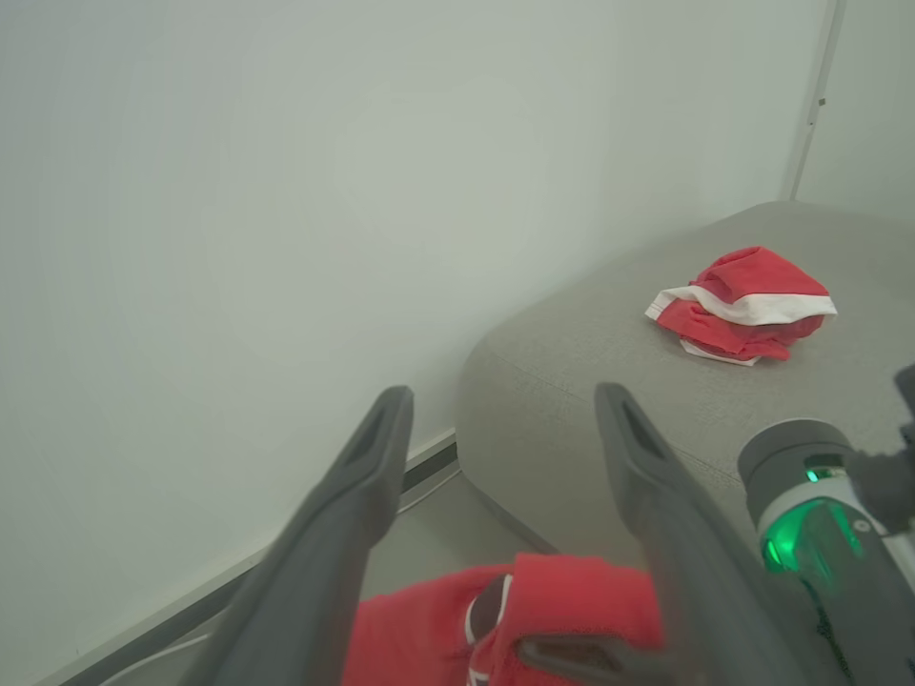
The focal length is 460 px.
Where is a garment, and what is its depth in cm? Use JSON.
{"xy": [755, 303], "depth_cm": 46.3}
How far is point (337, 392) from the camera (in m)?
0.662
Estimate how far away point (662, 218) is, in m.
1.135
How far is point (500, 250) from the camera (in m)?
0.780
